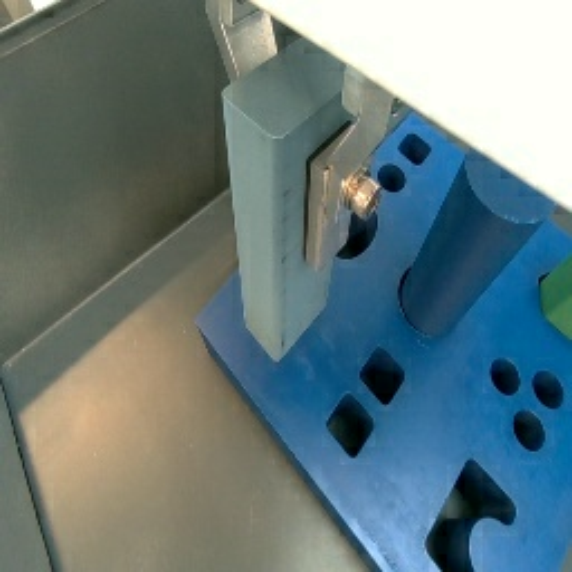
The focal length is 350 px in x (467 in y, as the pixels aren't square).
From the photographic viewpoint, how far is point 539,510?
197mm

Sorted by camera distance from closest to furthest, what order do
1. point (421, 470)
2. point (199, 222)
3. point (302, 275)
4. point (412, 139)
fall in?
point (302, 275)
point (421, 470)
point (412, 139)
point (199, 222)

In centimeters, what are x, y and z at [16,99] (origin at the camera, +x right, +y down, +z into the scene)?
(-16.3, -8.7, 21.4)

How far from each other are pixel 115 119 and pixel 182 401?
166mm

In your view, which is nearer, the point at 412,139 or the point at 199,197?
the point at 412,139

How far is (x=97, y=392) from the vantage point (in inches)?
10.75

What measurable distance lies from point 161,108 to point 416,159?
0.219m

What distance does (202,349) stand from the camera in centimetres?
28.5

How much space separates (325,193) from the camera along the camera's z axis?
4.50 inches

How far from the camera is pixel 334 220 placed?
0.125 metres

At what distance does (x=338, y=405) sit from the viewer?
22.5cm

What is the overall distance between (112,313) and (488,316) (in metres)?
0.292

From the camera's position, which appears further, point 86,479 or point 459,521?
point 86,479

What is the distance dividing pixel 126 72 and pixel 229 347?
163 millimetres

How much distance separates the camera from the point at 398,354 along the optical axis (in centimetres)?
23.0

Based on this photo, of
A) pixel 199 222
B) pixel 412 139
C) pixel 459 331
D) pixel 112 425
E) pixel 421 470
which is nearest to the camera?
pixel 421 470

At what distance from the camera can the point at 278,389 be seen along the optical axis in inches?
8.76

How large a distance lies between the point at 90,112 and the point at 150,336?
13.3 centimetres

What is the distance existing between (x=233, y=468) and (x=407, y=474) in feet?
0.397

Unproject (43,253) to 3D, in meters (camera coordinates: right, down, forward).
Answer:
(-0.180, -0.019, 0.264)

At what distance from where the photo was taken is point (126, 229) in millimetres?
297

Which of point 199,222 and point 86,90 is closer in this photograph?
point 86,90

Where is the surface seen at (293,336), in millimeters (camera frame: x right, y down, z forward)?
(7, 19, 175)
